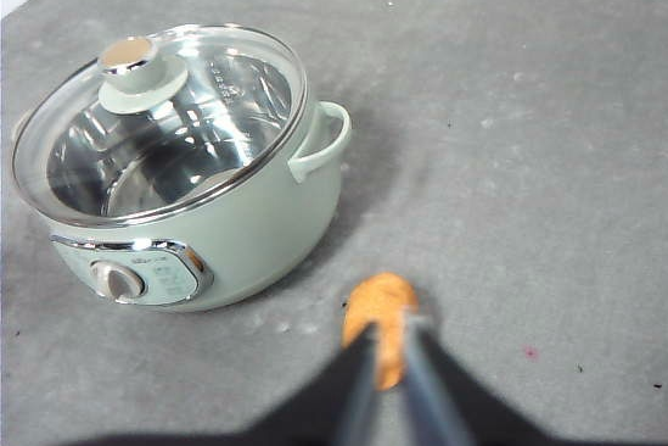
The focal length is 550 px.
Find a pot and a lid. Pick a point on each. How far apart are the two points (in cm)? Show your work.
Pot: at (177, 166), depth: about 55.1 cm
Lid: at (179, 111), depth: about 53.1 cm
Offset in the image plane: about 5.2 cm
Depth offset = 55.1 - 53.1 = 2.0 cm
Distance = sqrt(offset in the image plane^2 + depth offset^2) = sqrt(5.2^2 + 2.0^2) = 5.6 cm
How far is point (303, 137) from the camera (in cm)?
42.9
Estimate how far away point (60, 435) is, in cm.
43.0
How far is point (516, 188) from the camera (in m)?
0.52
